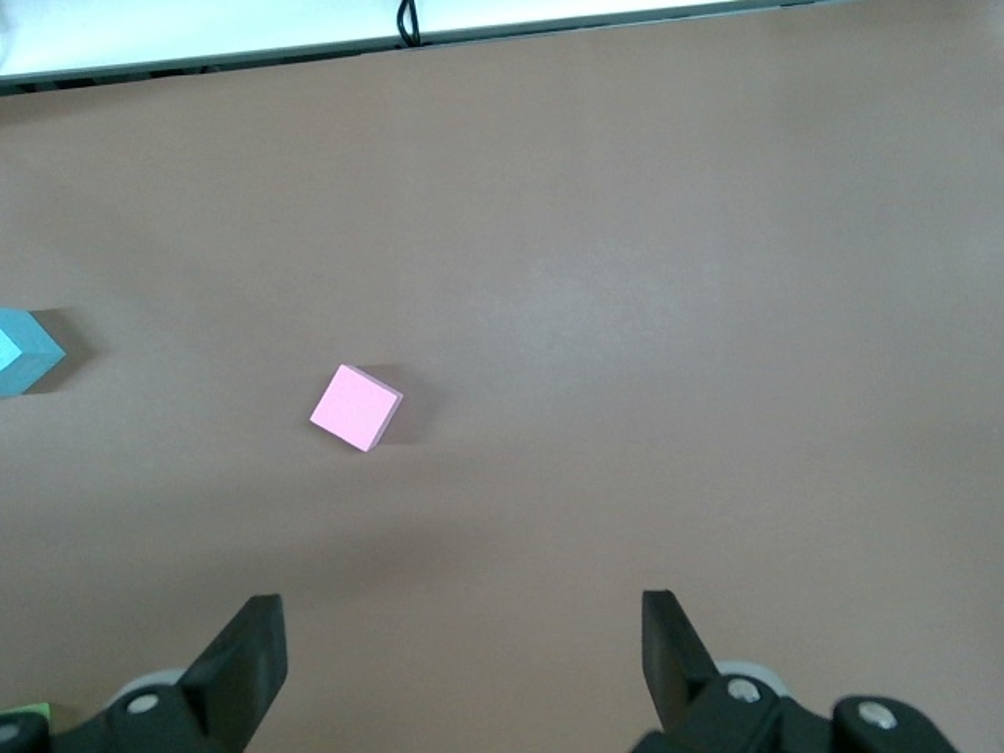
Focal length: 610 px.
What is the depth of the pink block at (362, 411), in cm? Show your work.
Real span ≈ 6.3 cm
Endpoints: (327, 391), (387, 425)
Apparent span = √((387 − 327)² + (425 − 391)²) = 69 px
Distance = focal length × real span ÷ apparent span = 610 × 6.3 ÷ 69 = 55.7 cm
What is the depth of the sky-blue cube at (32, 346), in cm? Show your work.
Real span ≈ 6.9 cm
Endpoints: (32, 316), (32, 385)
Apparent span = 385 − 316 = 69 px
Distance = focal length × real span ÷ apparent span = 610 × 6.9 ÷ 69 = 61.0 cm
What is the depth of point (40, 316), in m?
0.609
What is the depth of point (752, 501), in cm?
63.3
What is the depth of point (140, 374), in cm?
61.2
